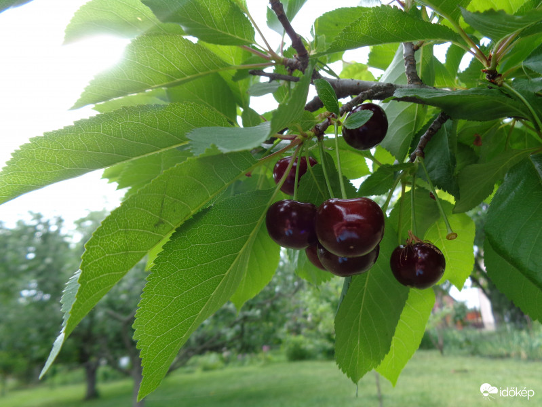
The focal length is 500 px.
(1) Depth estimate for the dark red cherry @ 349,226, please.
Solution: 17.6 centimetres
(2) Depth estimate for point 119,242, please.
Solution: 16.6 centimetres
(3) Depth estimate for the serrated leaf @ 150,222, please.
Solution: 17.3 centimetres
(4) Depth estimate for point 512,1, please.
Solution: 24.0 centimetres
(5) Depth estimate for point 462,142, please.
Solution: 25.0 centimetres
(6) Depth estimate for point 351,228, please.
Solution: 17.5 centimetres
